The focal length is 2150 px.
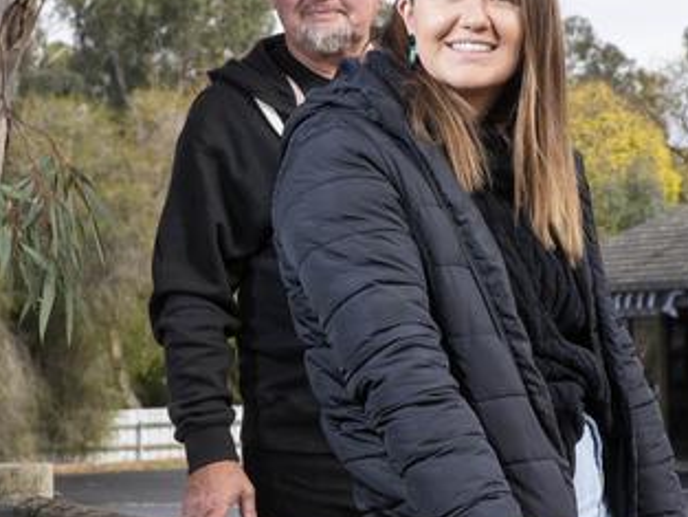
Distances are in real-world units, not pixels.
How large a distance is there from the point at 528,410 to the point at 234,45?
3824 cm

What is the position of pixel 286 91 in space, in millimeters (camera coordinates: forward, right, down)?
(3623, -96, -281)

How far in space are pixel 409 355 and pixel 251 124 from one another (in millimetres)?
1150

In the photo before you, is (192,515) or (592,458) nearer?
(592,458)

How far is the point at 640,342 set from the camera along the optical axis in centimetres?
2999

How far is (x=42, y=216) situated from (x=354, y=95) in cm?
207

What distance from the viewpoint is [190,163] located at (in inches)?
139

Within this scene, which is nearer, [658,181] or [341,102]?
[341,102]

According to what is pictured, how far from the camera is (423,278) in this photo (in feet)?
8.41

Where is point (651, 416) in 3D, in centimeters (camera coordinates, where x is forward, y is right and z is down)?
(291, 42, 22)

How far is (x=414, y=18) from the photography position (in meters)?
2.85

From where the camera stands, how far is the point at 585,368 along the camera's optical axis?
2725mm

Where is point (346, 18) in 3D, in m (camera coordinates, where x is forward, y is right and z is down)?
(3.66, 0.00, -0.41)

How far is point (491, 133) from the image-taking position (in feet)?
9.30

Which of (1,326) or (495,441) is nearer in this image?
(495,441)

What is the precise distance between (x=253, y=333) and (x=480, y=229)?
910 millimetres

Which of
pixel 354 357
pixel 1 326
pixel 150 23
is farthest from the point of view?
pixel 150 23

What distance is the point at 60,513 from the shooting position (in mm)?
4046

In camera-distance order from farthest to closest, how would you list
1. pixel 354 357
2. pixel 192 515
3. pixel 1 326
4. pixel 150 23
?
pixel 150 23
pixel 1 326
pixel 192 515
pixel 354 357

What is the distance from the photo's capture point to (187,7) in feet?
130

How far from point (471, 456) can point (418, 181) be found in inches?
15.3

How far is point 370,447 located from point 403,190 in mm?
316

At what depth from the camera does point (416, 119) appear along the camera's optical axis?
107 inches
